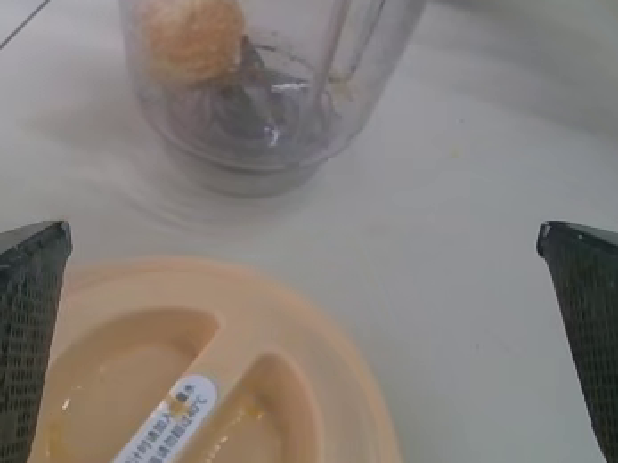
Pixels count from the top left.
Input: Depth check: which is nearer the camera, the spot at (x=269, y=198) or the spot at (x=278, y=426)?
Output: spot at (x=278, y=426)
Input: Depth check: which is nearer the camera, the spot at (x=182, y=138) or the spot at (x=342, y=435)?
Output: spot at (x=342, y=435)
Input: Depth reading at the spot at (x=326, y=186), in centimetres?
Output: 30.2
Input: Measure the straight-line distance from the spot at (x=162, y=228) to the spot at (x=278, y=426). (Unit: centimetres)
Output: 9.8
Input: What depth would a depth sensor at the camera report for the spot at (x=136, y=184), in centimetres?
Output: 28.4
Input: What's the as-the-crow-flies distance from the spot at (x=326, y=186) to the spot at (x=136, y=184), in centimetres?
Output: 7.9
